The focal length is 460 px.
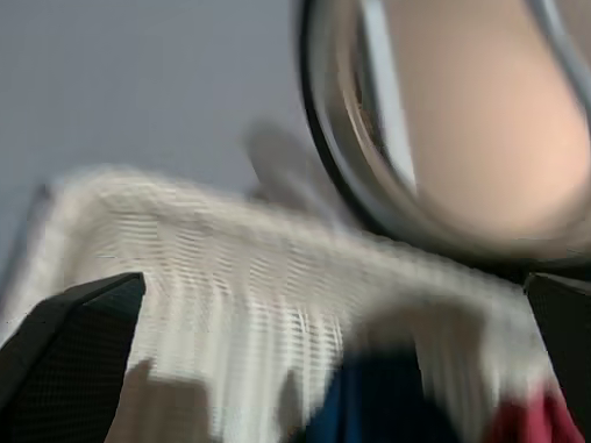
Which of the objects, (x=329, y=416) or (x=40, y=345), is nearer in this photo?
(x=40, y=345)

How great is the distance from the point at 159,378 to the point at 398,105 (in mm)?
237

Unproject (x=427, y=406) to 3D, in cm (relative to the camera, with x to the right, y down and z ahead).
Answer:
(8.3, 11.7, 28.4)

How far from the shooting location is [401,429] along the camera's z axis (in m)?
0.27

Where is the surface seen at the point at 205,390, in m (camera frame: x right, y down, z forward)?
(-0.048, 0.090, 0.238)

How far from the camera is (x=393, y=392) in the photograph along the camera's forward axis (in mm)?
279

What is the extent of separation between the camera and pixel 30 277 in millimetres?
190

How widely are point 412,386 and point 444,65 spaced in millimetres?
213

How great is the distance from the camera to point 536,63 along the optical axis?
0.28 m

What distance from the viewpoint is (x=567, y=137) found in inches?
11.09

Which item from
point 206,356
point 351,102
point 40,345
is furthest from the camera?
point 351,102

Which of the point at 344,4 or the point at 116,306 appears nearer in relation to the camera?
the point at 116,306

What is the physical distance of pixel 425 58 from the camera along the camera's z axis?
32.0 centimetres

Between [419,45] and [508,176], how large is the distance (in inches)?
4.25

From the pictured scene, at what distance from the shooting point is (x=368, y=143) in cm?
34.2

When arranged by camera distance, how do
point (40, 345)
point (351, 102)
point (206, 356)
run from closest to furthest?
point (40, 345), point (206, 356), point (351, 102)

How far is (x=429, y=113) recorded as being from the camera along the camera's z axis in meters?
0.32

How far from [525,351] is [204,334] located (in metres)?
0.21

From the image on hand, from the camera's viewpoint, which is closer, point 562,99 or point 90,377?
point 90,377

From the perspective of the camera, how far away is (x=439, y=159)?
1.040 feet

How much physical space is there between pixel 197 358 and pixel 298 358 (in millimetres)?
59

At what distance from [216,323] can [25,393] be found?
0.19 m

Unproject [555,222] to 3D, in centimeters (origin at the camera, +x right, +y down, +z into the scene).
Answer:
(16.0, 0.1, 28.3)
